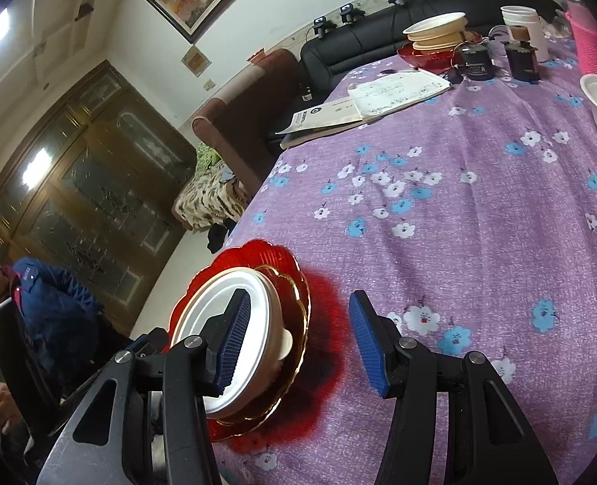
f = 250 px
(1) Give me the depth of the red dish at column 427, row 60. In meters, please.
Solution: 0.311 m.
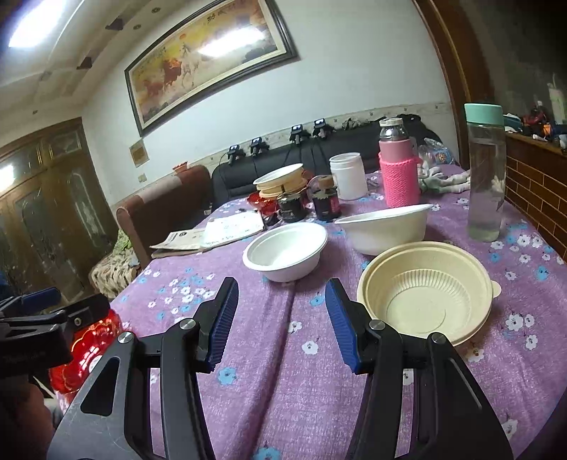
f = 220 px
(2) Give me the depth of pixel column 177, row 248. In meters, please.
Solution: 0.564 m.
